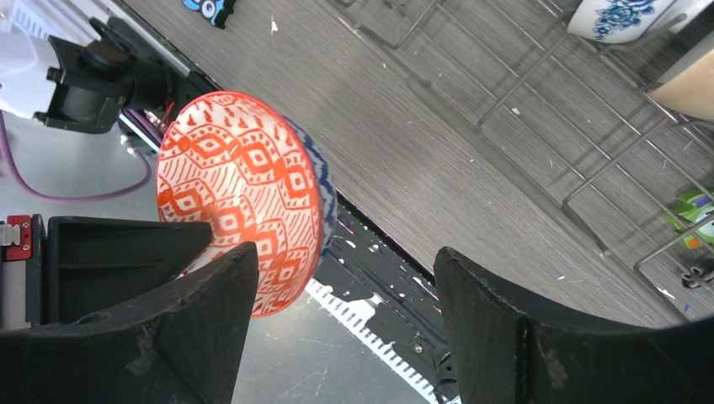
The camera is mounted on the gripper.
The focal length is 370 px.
* **fingertip plane to the red patterned bowl at [237, 183]:** 3.1 inches.
* **required lateral move for the red patterned bowl at [237, 183]:** Left.
* **the blue-and-white bowl at [610, 21] side relative to gripper (left/right):** Right.
